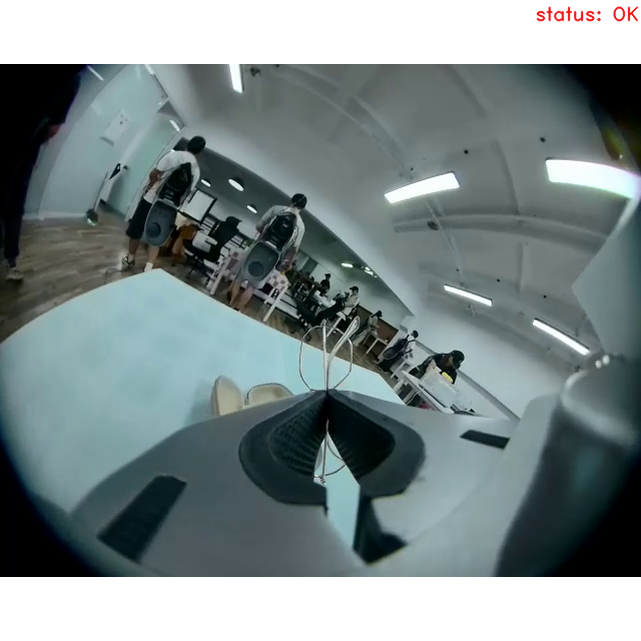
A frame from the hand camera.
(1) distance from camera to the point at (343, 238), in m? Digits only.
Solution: 3.09
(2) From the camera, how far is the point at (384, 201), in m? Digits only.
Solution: 2.85
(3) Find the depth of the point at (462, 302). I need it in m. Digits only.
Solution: 3.51
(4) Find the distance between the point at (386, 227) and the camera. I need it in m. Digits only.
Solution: 3.23
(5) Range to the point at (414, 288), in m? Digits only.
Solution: 4.25
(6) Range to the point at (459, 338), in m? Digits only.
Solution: 3.32
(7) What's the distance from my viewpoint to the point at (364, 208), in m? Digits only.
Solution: 2.89
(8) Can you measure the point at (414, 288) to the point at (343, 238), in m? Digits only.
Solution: 2.81
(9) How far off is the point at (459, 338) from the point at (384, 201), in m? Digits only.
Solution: 4.06
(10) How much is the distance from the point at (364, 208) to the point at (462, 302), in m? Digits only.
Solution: 3.86
